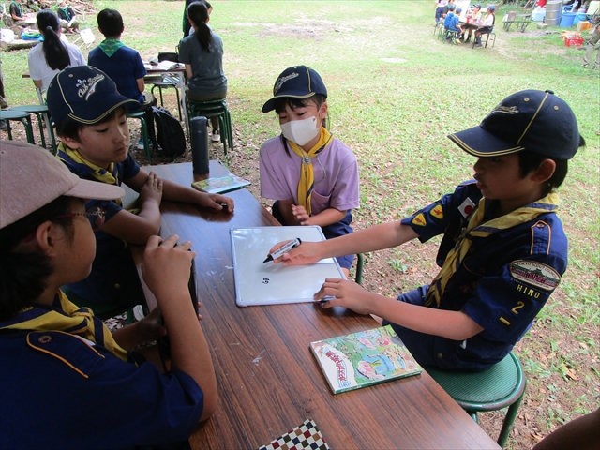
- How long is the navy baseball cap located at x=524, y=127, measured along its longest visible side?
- 233 mm.
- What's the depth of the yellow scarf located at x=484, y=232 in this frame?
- 1010 mm.
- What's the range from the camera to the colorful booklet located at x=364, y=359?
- 846 mm.
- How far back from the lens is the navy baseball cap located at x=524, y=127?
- 905 mm.
